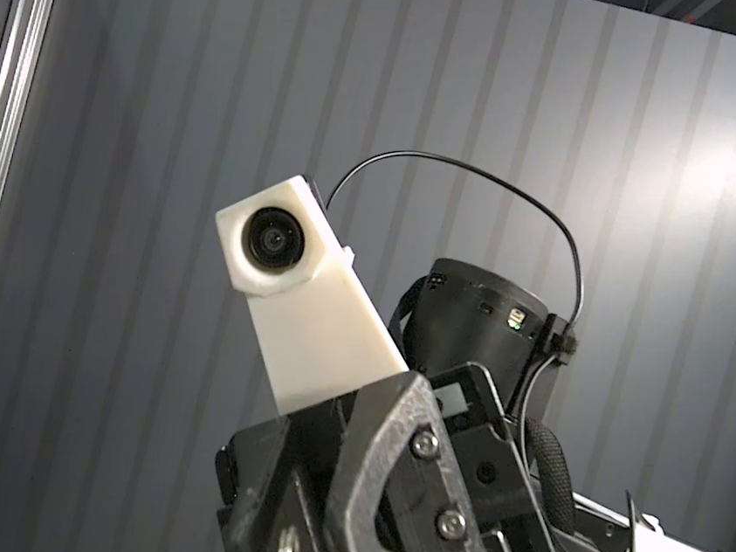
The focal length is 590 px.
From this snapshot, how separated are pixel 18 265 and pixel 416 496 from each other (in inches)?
27.17

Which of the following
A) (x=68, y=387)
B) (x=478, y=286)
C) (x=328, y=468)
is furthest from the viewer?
(x=68, y=387)

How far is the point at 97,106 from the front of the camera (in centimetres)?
69.1

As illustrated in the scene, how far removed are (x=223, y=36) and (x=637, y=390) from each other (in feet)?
2.028

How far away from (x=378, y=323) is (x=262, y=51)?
583mm

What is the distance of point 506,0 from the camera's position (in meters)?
0.715

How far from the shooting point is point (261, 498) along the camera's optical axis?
5.77 inches

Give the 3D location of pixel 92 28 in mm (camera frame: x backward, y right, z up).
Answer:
(-692, -346, 289)

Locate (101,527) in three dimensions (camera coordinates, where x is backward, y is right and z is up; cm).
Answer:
(-68.6, -33.4, -29.4)

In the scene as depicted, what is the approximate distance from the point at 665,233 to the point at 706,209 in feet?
0.163

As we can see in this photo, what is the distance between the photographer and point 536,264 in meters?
0.714

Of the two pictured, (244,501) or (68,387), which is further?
(68,387)

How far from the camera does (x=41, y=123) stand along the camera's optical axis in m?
0.688

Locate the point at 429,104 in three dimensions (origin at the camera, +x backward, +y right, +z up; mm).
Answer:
(-710, 65, 187)

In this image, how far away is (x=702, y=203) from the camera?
0.724 metres

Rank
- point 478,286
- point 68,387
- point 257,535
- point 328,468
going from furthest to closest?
1. point 68,387
2. point 478,286
3. point 328,468
4. point 257,535

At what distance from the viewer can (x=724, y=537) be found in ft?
2.370

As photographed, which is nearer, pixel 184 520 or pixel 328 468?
pixel 328 468

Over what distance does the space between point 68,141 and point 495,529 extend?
0.683 metres

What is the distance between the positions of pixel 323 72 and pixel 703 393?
549 millimetres

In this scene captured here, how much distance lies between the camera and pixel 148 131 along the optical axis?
694mm

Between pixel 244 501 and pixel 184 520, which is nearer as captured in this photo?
pixel 244 501

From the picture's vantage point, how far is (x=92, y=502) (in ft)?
2.250
